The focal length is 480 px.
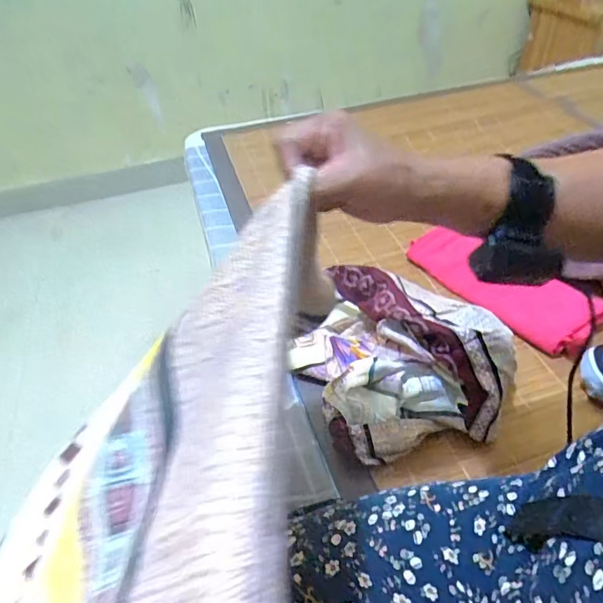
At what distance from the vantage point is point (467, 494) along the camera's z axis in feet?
1.425

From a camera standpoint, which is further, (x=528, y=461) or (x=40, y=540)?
(x=528, y=461)

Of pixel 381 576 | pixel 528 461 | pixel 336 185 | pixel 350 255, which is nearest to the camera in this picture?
pixel 336 185

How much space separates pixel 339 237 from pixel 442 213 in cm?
44.1

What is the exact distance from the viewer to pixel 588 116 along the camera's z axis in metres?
1.316

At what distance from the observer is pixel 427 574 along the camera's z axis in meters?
0.384

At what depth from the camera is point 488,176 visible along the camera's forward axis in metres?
0.373

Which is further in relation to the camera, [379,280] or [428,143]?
[428,143]

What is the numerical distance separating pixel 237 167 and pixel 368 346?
1.949 feet

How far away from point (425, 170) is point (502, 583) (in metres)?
0.302

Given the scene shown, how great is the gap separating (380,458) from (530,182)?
33.3 centimetres

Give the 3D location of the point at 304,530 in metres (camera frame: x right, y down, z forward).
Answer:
(0.003, 0.208, 0.440)

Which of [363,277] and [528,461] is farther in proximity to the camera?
[363,277]

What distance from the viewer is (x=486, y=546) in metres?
0.388

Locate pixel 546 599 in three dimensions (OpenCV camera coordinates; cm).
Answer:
(14.7, 18.0, 29.1)

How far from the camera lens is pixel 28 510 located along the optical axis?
39.0cm

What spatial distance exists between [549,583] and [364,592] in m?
0.150

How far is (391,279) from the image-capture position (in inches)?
25.21

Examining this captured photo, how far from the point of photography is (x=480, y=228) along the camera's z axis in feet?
1.284

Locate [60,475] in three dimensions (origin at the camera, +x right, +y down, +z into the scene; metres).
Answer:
(-0.197, 0.143, 0.395)

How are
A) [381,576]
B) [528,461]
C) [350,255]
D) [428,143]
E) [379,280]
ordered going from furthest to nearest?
1. [428,143]
2. [350,255]
3. [379,280]
4. [528,461]
5. [381,576]

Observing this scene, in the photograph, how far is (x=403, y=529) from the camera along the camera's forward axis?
0.414 meters

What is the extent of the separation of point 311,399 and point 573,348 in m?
0.359
